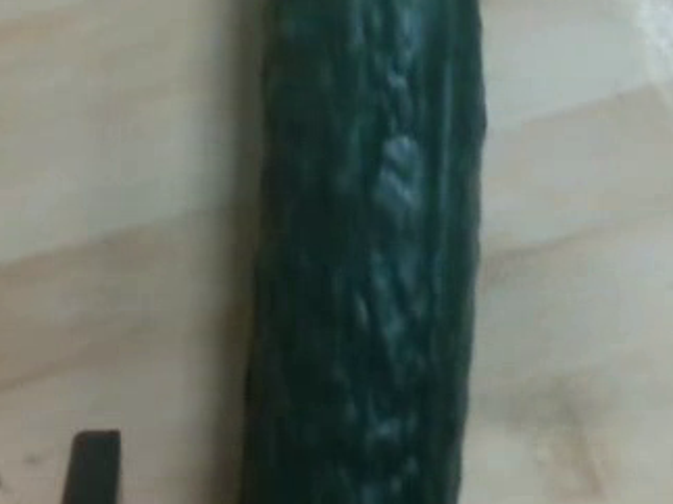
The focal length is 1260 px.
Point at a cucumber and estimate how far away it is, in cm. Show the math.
Position in the image: (365, 263)
Endpoints: (262, 201), (478, 211)
Size in the image = sqrt((478 - 262)**2 + (211 - 201)**2) = 216 px
True size ~ 3.7 cm
Depth = focal length * true size / size in the image = 1260 * 3.7 / 216 = 21.6 cm
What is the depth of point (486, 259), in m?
0.241
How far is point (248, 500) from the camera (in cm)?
21.1
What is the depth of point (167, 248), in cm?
24.6
